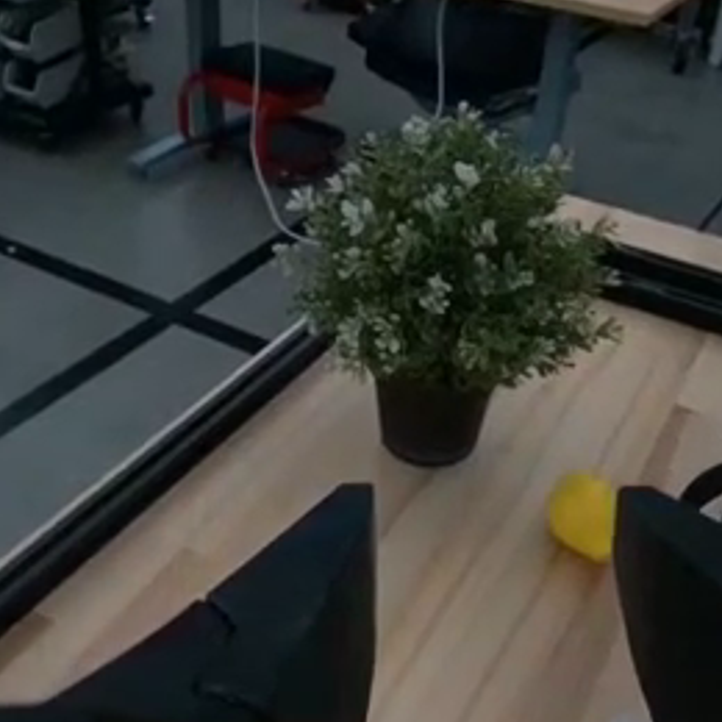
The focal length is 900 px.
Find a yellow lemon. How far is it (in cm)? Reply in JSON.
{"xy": [581, 515], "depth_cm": 52.6}
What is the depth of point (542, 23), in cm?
261.7
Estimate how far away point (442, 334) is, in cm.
47.3
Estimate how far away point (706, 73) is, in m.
4.494
